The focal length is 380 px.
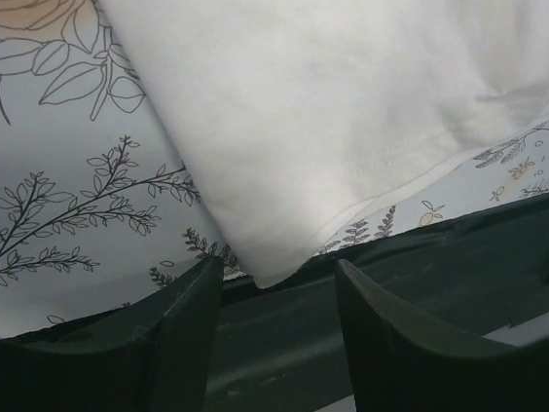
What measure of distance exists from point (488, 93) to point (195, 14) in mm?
130

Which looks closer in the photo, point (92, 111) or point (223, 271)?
point (92, 111)

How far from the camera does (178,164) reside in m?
0.124

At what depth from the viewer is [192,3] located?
103 mm

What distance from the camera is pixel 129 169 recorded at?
11.8 centimetres

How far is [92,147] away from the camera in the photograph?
111 millimetres

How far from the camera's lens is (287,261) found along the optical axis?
6.22 inches

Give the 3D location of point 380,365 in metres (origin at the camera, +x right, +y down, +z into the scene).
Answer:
(0.022, 0.033, 0.077)

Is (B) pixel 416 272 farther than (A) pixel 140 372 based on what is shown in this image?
Yes

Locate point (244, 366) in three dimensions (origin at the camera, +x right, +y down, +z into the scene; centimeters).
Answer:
(-1.5, 8.3, 19.4)

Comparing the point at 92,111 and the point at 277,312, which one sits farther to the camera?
the point at 277,312

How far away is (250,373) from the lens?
199 mm

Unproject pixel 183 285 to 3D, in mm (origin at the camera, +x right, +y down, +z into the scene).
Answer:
(-26, 23, 107)

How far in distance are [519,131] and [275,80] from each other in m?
0.136

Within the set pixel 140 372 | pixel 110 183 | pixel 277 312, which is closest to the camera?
pixel 140 372

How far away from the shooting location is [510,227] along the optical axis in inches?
9.25

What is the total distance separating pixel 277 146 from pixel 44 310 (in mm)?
99

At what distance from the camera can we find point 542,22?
159mm

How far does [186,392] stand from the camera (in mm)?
94

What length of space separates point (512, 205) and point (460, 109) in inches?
3.69

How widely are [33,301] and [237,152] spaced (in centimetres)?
8.5

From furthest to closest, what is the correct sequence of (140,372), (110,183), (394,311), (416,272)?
(416,272), (110,183), (394,311), (140,372)

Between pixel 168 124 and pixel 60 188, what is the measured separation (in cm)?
3.7
